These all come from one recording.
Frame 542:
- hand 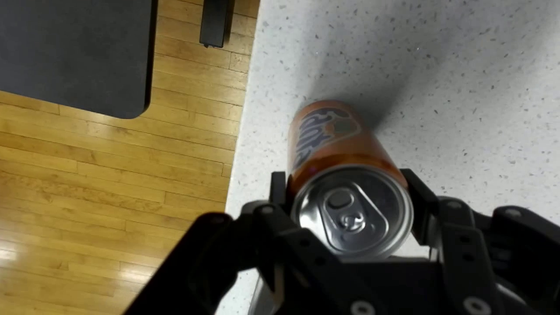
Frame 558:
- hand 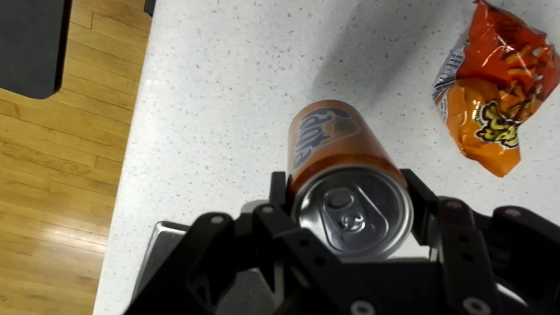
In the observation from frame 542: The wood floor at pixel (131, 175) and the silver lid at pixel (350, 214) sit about 45.2 in from each other.
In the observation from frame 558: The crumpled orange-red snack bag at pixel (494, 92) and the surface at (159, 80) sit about 10.0 in from each other.
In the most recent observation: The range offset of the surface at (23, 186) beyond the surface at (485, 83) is 37.7 in.
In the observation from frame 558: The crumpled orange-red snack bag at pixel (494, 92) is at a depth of 9.1 in.
